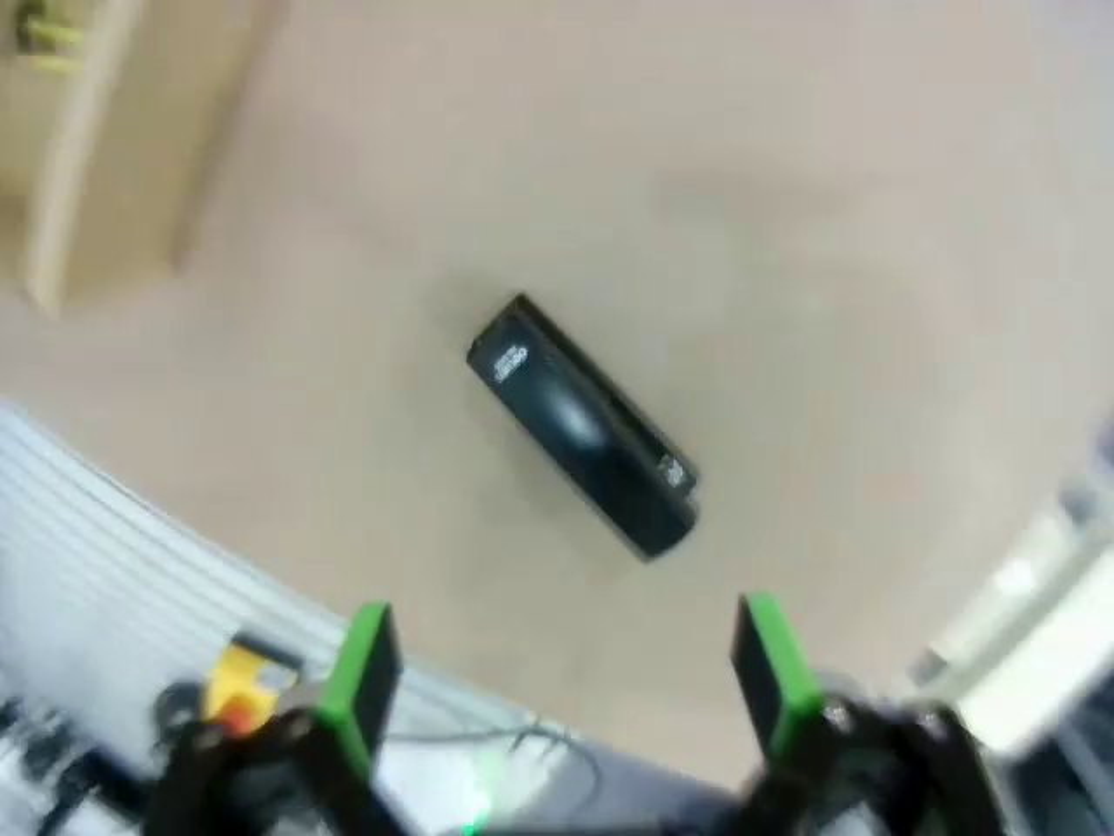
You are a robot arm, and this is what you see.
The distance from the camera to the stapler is 0.242 m.
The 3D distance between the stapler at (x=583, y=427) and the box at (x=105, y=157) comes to 0.215 m.
